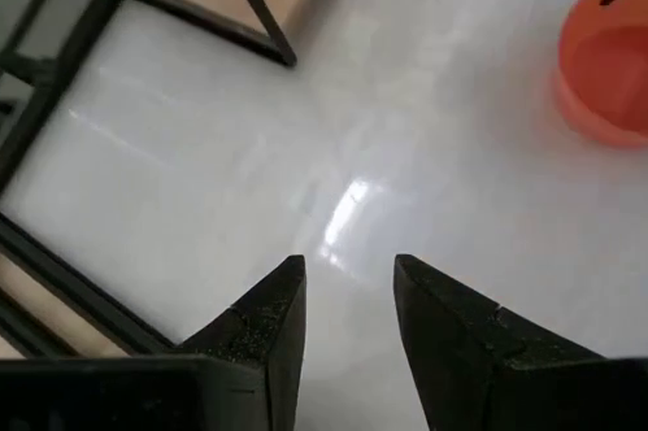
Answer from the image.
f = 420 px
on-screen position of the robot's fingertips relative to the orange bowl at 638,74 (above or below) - below
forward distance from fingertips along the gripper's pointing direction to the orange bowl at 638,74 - 21.4 centimetres
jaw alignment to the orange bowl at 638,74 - 22.2 centimetres to the right and 3.9 centimetres up
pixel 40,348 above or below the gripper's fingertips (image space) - below
